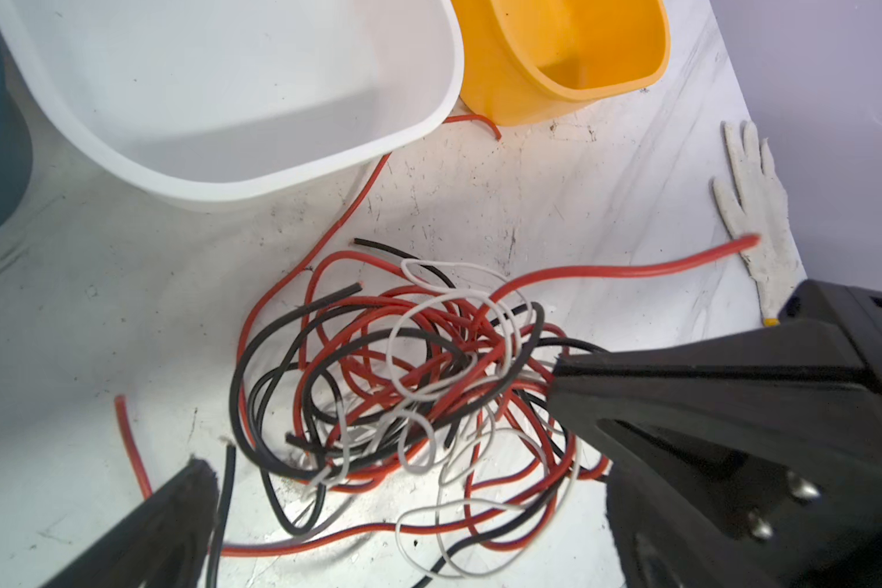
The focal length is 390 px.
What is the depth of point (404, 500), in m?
0.210
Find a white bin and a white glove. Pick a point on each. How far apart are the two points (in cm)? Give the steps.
White bin: at (234, 54), depth ~ 20.0 cm
White glove: at (773, 262), depth ~ 41.7 cm
Gap in the image plane ~ 48.3 cm
Depth gap = 41.7 - 20.0 = 21.7 cm
Straight-line distance = sqrt(gap in the image plane**2 + depth gap**2) = sqrt(48.3**2 + 21.7**2) = 53.0 cm
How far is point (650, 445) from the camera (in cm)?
12.9
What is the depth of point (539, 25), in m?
0.310
